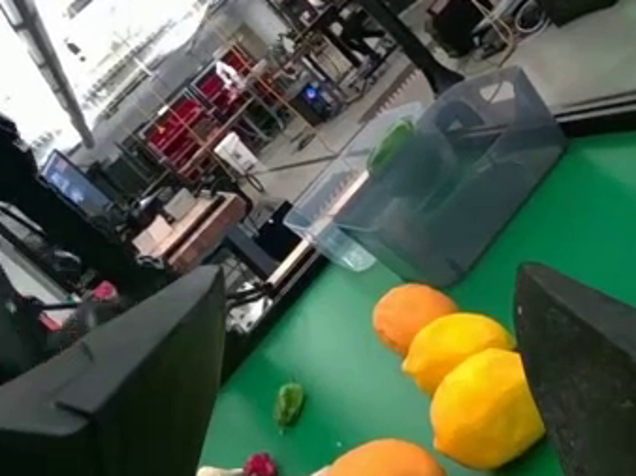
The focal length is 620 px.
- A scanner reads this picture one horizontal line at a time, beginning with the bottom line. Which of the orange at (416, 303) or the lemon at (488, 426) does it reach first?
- The lemon.
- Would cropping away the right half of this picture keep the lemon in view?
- No.
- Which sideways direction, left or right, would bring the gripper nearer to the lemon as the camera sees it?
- Right.
